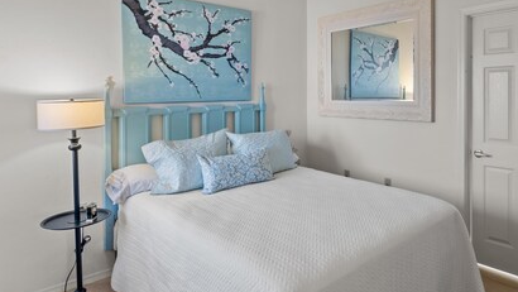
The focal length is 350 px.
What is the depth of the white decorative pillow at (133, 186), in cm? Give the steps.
Edges: (106, 193), (155, 170)
Real span ≈ 38.6 cm
Span in the image = sqrt((155 - 106)^2 + (193 - 170)^2) = 54 px
Depth = focal length * real span / span in the image = 350 * 38.6 / 54 = 250.2 cm
